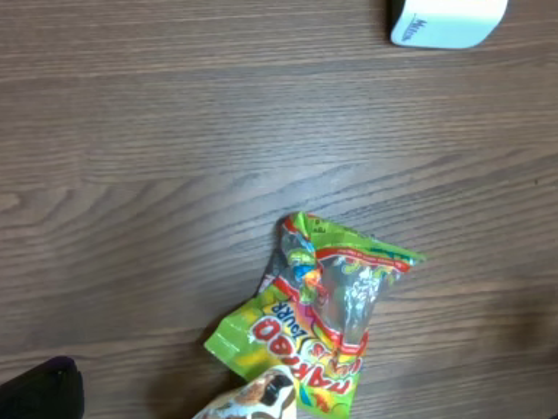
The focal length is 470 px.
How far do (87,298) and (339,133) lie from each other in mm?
251

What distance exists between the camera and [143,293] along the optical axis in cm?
39.6

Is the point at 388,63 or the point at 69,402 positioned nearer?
the point at 69,402

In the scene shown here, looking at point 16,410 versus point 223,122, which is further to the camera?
point 223,122

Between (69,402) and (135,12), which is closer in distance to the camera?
(69,402)

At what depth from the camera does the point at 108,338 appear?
39.1 centimetres

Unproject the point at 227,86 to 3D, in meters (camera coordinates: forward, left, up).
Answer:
(0.413, 0.043, 0.105)

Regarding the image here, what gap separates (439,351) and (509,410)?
0.09m

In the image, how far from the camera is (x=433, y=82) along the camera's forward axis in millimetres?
431

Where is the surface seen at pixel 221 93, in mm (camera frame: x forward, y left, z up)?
(412, 48, 99)

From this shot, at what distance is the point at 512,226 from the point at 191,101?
1.035 ft

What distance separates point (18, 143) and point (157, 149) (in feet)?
0.35

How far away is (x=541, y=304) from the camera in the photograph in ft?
1.41

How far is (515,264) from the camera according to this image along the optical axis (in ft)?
1.41

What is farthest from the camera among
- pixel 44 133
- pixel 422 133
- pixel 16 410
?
pixel 422 133

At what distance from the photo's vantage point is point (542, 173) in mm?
437

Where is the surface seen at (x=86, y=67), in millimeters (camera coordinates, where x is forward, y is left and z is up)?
(403, 156, 116)

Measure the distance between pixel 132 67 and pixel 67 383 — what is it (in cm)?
35.6

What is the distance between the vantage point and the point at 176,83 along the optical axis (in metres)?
0.41

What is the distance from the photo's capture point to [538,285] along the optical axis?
0.43 meters

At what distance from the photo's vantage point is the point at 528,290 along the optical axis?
0.43 metres

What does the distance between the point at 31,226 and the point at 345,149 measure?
0.26 metres

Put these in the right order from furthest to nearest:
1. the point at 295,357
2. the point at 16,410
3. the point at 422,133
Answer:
the point at 422,133 → the point at 295,357 → the point at 16,410
